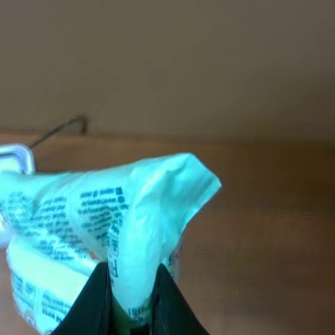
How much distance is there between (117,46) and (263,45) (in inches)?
7.01

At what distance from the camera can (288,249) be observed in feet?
1.60

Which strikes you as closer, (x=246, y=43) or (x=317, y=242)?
(x=246, y=43)

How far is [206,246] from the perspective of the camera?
1.535 ft

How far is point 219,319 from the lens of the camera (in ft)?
1.39

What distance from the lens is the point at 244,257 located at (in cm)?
46.9

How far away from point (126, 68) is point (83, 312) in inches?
14.90

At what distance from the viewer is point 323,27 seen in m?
0.37

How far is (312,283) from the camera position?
0.47m

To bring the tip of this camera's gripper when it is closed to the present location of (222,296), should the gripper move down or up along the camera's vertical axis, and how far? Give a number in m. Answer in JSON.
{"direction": "down", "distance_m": 0.148}

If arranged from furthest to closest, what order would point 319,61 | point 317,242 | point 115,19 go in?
1. point 317,242
2. point 319,61
3. point 115,19

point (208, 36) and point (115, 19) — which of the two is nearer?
point (115, 19)

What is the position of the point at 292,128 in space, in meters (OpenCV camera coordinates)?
(0.214, -0.069, 0.549)

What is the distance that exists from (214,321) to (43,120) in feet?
1.32

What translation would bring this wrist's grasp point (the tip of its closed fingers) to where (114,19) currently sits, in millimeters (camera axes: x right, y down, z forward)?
(-50, -201, 240)

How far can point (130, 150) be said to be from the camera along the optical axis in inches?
20.69

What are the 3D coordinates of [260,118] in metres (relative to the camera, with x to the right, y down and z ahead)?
(0.152, -0.081, 0.519)

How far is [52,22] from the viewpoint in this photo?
0.33 metres

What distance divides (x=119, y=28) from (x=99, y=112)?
0.16 metres

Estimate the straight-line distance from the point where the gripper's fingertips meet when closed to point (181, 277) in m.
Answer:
0.37

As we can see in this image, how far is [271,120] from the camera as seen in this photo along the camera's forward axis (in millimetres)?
526

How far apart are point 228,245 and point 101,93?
299mm

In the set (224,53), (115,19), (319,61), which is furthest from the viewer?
(319,61)

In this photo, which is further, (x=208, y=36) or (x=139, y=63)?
(x=139, y=63)

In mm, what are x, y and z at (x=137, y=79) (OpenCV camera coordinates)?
(-43, -123, 420)

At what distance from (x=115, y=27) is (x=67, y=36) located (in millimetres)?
60

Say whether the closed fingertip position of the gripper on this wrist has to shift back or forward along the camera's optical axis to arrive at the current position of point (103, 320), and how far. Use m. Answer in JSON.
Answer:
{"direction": "back", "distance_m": 0.032}
